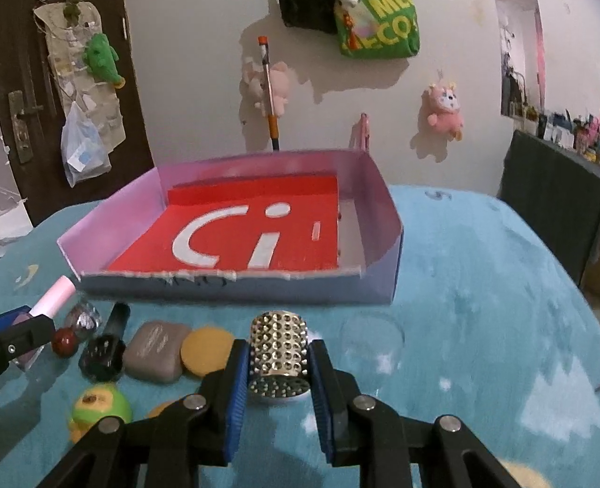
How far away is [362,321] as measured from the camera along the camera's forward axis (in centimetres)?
20.6

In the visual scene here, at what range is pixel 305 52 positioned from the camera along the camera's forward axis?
1033mm

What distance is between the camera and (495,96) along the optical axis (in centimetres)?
99.4

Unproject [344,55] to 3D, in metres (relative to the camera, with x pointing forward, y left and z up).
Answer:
(1.025, -0.199, 0.800)

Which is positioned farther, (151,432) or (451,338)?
(451,338)

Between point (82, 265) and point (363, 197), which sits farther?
point (363, 197)

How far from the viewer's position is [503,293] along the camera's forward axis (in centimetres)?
21.5

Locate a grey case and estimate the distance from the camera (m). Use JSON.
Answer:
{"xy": [155, 351], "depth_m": 0.167}

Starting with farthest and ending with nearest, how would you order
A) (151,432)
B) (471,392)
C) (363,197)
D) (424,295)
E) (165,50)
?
(165,50), (363,197), (424,295), (471,392), (151,432)

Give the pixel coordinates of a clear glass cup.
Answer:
(371, 340)

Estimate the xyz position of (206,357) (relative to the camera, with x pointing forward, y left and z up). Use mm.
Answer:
(165, 59, -71)

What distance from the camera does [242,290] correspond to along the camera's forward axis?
21.2cm

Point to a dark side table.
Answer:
(559, 194)

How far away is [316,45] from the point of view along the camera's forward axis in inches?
39.88

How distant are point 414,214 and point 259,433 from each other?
307 millimetres

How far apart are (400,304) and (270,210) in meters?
0.213

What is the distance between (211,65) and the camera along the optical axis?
1.086 m

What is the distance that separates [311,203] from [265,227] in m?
0.074

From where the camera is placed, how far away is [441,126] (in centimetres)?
104.3

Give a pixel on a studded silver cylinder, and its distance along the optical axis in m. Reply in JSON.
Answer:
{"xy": [278, 356], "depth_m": 0.104}

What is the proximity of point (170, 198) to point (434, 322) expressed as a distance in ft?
1.284

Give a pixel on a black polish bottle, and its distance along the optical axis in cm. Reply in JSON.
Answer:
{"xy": [108, 349], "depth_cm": 16.4}

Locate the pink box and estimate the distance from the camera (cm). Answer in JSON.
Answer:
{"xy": [376, 274], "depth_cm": 19.5}
